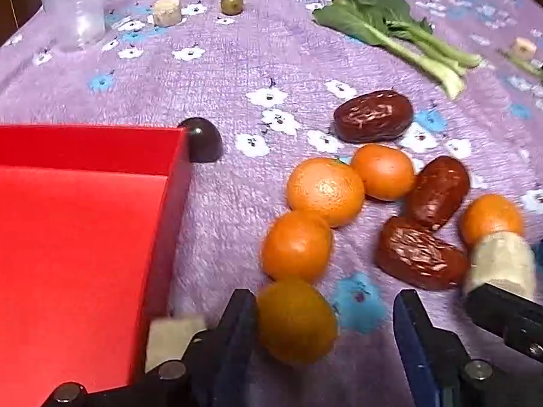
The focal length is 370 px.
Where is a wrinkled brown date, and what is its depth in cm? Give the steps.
Location: (408, 254)
Opposite edges: (404, 282), (433, 235)
Size in pixels = √((433 - 404)² + (282 - 235)²) = 55 px
Actual size ≈ 2.4 cm
Distance from the camera = focal length × actual size / size in pixels = 370 × 2.4 / 55 = 16.1 cm
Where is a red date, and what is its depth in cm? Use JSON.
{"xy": [441, 186], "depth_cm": 17.8}
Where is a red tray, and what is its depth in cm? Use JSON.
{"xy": [11, 259], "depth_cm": 13.3}
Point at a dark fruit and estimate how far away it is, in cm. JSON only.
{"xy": [205, 143], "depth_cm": 18.8}
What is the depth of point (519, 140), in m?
0.253
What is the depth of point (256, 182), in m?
0.193
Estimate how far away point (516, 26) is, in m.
0.457
